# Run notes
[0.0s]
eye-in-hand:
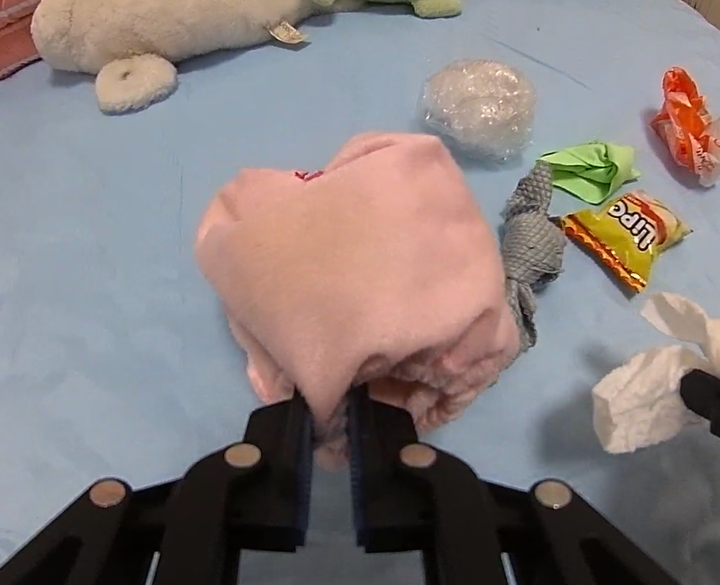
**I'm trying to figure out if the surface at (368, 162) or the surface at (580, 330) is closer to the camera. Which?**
surface at (368, 162)

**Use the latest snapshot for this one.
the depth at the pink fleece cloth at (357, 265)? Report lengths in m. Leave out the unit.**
0.106

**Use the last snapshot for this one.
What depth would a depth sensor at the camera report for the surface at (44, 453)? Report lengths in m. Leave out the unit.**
0.185

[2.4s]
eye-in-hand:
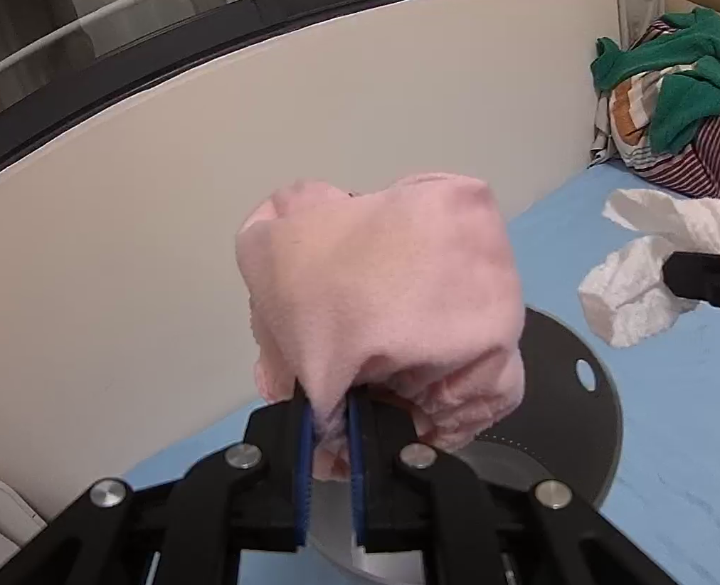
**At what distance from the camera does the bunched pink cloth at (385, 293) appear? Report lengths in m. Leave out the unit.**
0.095

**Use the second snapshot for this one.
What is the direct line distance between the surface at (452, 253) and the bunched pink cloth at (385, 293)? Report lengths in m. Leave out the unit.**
0.020

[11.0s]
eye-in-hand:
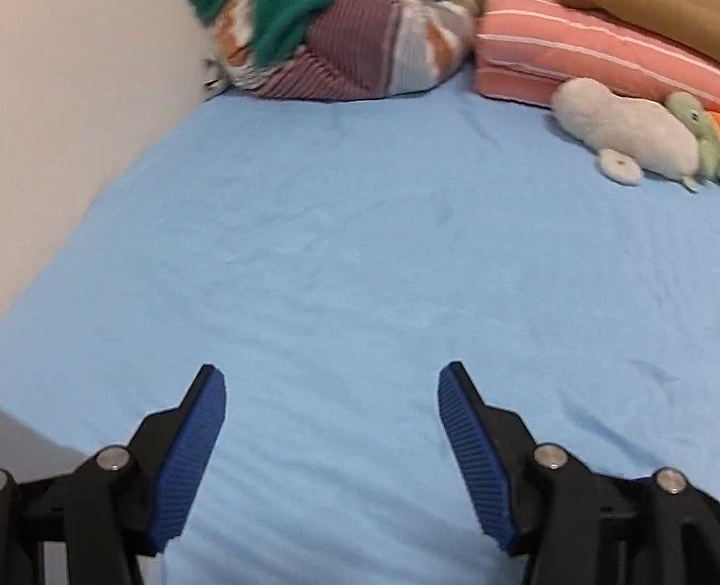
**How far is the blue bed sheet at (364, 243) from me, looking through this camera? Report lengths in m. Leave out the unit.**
0.571

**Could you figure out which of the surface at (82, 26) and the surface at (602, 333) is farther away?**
surface at (82, 26)

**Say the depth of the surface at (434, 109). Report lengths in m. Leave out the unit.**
0.783

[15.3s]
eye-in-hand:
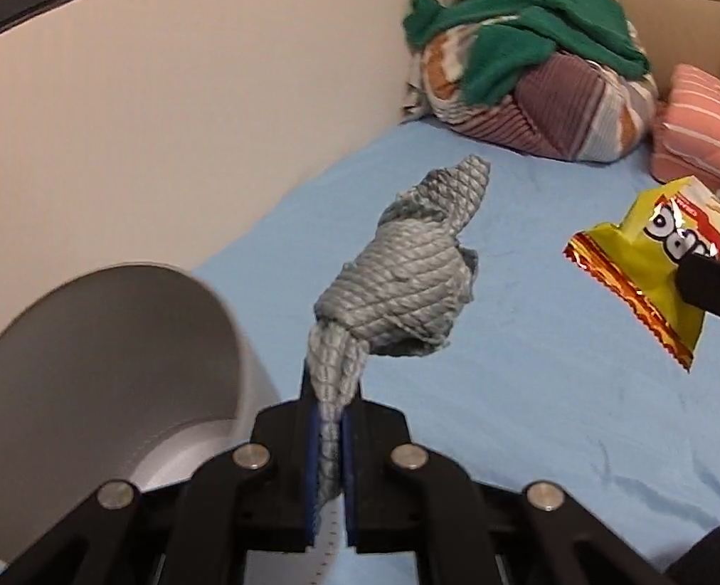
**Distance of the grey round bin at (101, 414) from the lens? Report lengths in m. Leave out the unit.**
0.354

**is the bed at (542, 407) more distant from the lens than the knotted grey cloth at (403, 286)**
yep

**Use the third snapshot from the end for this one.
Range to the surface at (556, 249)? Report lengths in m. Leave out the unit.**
0.797

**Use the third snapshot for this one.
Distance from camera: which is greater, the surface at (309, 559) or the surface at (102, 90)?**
surface at (102, 90)

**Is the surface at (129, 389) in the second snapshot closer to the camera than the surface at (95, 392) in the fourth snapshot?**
nope

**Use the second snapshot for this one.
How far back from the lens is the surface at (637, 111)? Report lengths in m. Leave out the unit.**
0.831

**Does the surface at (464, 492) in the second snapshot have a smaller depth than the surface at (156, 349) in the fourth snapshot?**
yep

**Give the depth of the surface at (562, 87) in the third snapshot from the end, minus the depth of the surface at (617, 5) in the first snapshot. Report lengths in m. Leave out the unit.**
0.443

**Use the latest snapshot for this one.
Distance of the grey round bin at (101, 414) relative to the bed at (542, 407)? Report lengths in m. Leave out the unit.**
0.479

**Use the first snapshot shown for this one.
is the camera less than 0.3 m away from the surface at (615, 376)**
yep

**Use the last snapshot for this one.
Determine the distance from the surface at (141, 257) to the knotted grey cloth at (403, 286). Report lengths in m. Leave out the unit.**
0.658

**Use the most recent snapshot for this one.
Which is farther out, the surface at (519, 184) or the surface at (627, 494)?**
surface at (519, 184)

